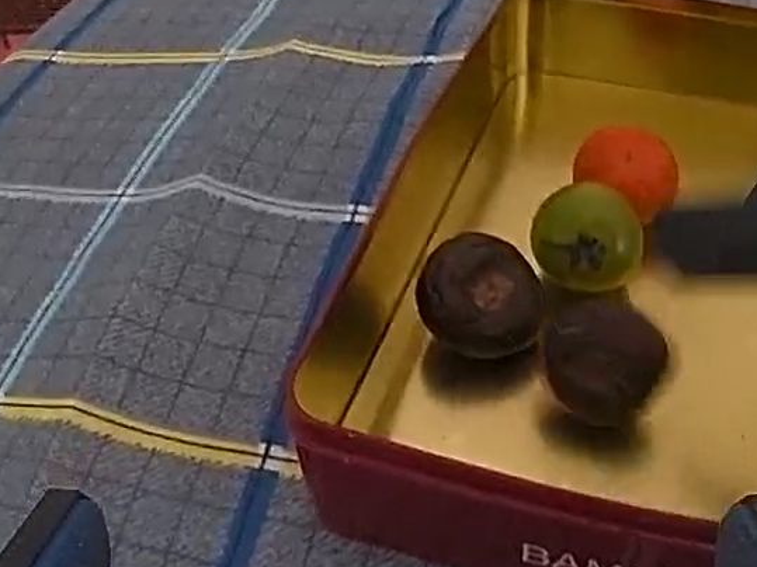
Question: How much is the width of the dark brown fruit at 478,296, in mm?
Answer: Around 40 mm across.

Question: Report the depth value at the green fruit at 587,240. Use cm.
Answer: Its depth is about 26.5 cm.

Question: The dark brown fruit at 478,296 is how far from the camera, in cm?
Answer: 25.5 cm or so.

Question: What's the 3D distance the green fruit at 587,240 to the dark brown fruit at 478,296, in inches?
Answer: 1.6 in or so.

